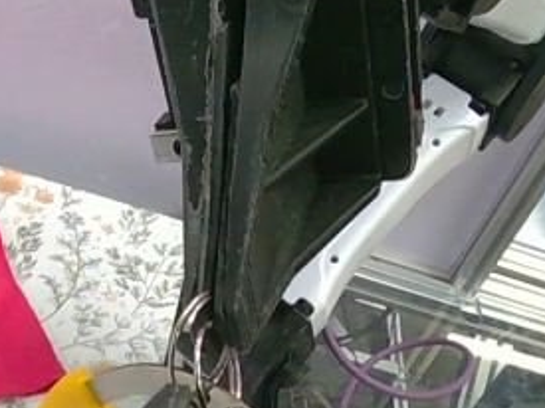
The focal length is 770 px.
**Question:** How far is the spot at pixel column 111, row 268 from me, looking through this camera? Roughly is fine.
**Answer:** The camera is 70 centimeters from the spot at pixel column 111, row 268.

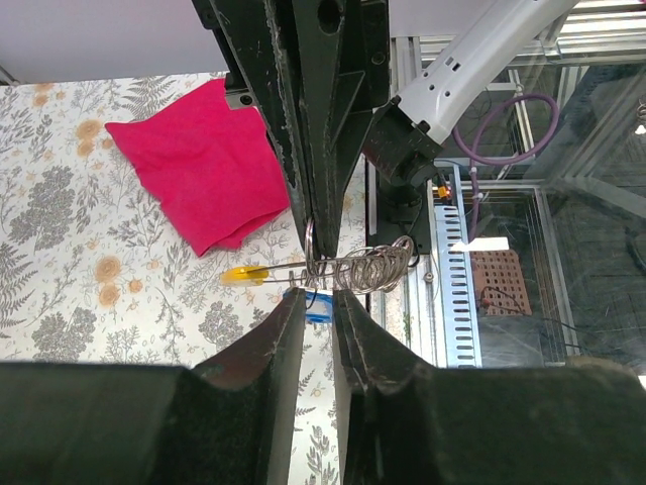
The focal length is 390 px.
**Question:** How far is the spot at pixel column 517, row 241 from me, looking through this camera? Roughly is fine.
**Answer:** The camera is 52 centimeters from the spot at pixel column 517, row 241.

